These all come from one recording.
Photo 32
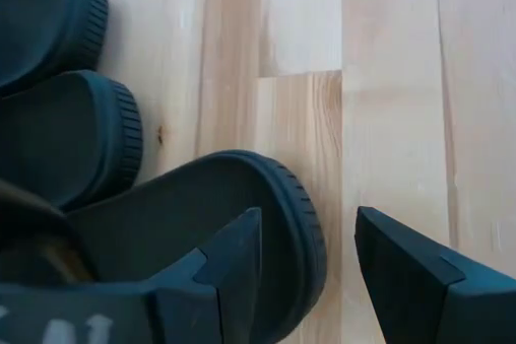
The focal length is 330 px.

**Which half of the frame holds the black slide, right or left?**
Left.

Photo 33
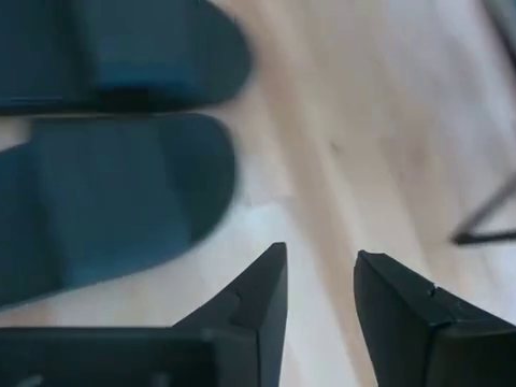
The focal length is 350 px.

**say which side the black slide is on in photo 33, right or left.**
Left.

